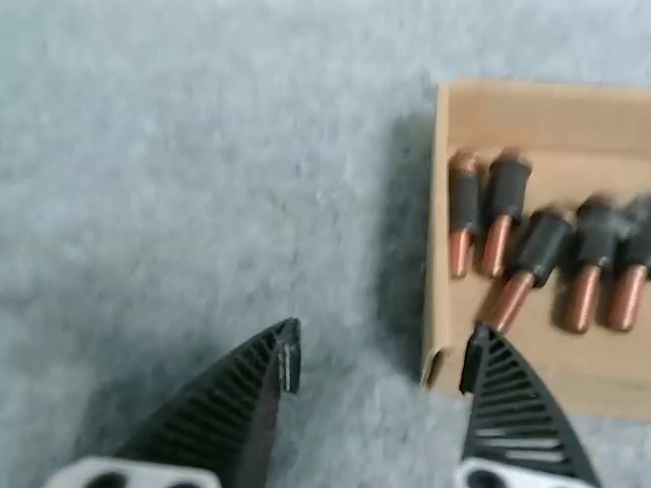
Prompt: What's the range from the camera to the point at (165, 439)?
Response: 0.081 meters

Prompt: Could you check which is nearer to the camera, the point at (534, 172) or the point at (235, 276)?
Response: the point at (235, 276)

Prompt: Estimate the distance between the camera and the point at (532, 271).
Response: 0.193 meters

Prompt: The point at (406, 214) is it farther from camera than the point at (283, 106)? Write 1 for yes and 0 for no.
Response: 0

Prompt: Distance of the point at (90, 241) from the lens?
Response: 0.222 meters

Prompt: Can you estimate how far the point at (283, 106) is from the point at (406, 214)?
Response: 0.112 meters

